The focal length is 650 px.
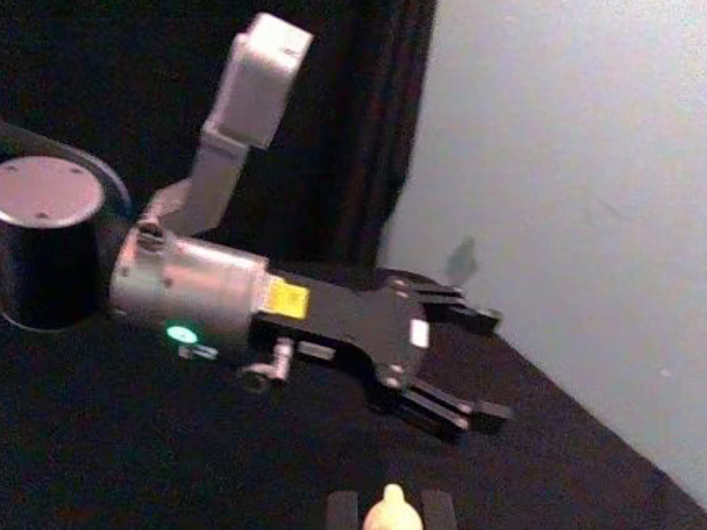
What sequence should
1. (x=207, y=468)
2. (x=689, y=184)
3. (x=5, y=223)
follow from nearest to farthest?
(x=5, y=223), (x=207, y=468), (x=689, y=184)

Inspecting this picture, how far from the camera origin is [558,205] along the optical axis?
0.68 metres

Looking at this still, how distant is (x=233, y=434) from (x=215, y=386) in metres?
0.07

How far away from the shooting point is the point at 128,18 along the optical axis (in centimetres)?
83.1

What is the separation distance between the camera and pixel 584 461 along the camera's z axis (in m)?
0.52

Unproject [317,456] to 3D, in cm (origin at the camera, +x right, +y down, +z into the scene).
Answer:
(-2.6, 14.0, 46.2)

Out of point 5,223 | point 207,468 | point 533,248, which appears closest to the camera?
point 5,223

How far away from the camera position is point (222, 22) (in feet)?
2.87

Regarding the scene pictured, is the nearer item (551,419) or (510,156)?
(551,419)

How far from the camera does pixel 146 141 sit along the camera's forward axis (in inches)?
35.06

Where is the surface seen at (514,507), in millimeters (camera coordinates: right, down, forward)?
(115, 174, 450)

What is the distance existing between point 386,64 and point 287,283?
2.097 ft

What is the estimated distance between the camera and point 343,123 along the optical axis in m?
0.98

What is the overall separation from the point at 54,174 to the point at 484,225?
55.8 cm

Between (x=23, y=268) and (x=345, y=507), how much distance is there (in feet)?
0.81

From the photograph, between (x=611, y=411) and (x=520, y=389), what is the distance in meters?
0.08

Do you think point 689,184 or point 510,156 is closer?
point 689,184

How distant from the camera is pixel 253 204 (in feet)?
3.20

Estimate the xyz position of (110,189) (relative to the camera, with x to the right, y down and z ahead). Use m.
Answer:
(-0.134, -0.041, 0.361)

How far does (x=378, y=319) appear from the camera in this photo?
365 millimetres

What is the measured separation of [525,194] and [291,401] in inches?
14.62

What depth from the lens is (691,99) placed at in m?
0.54
